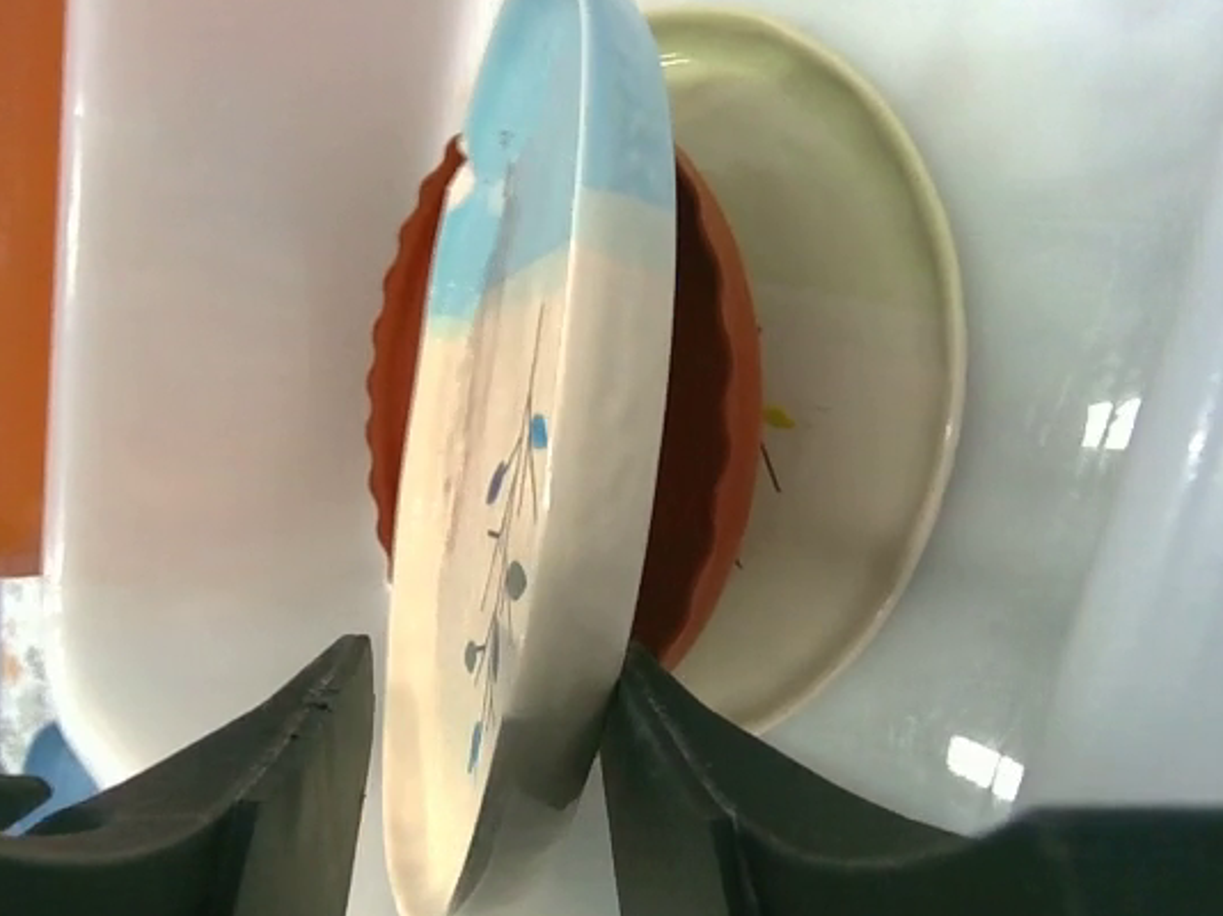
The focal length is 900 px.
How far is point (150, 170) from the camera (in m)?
0.268
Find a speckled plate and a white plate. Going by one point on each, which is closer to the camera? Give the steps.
Speckled plate: at (576, 278), depth ≈ 11.8 cm
White plate: at (816, 172), depth ≈ 22.2 cm
Comparison: 11.8 < 22.2
Closer: speckled plate
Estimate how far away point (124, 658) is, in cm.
29.8
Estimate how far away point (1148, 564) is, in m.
0.177
